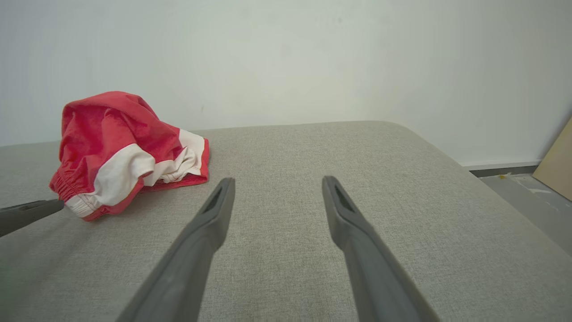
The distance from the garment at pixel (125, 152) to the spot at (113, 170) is 2cm.
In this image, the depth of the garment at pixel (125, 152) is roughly 21cm.
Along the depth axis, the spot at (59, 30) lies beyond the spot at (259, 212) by 25cm.
